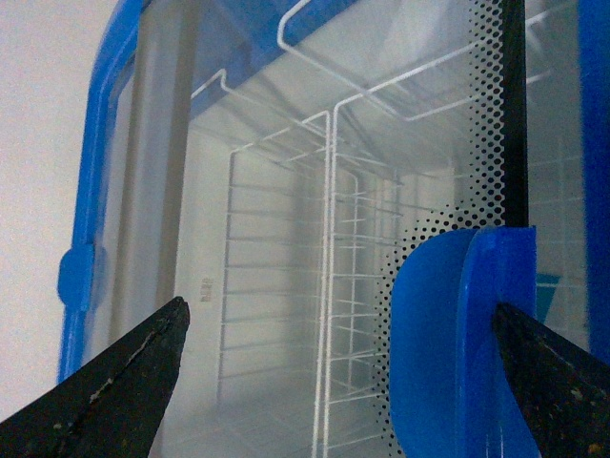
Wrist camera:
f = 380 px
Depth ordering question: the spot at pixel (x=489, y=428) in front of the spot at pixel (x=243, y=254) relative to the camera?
yes
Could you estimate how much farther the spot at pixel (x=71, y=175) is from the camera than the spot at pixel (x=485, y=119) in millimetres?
396 millimetres
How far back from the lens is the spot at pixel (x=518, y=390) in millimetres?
88 millimetres
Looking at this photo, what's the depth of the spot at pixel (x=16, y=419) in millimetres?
60 millimetres
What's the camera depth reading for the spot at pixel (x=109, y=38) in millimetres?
404 millimetres
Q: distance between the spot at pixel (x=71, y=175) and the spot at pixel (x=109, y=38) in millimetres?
201 millimetres
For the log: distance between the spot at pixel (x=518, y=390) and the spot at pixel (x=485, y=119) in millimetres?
79 millimetres
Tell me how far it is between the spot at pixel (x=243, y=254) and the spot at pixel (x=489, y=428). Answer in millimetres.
495 millimetres
